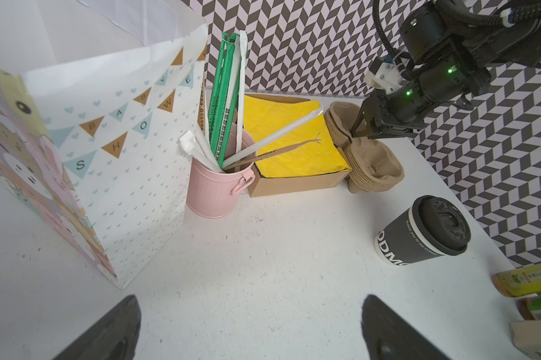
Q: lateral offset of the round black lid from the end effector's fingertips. right 0.299 m
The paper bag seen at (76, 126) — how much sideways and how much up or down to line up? left 0.078 m, then up 0.062 m
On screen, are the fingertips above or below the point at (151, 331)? above
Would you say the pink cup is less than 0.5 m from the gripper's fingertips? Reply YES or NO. YES
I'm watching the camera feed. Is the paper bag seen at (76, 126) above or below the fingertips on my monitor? above
